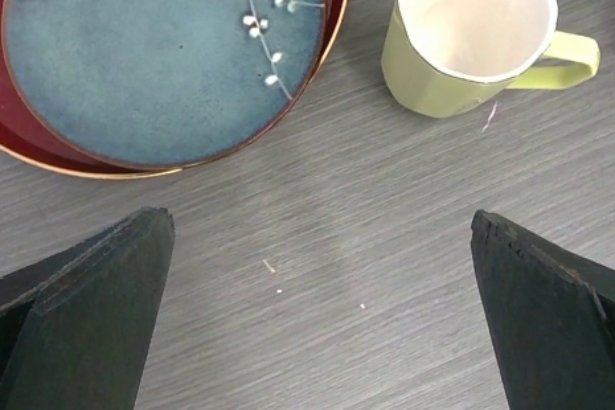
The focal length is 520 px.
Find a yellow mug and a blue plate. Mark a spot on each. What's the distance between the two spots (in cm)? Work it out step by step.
Yellow mug: pixel (472, 23), depth ≈ 28.0 cm
Blue plate: pixel (164, 5), depth ≈ 35.7 cm
Gap in the image plane ≈ 19.4 cm
Depth gap = 35.7 − 28.0 = 7.7 cm
Distance = √(gap in the image plane² + depth gap²) = √(19.4² + 7.7²) = 20.9 cm
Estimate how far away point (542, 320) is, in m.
0.10
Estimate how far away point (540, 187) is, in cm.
36.2
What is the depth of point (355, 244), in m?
0.35
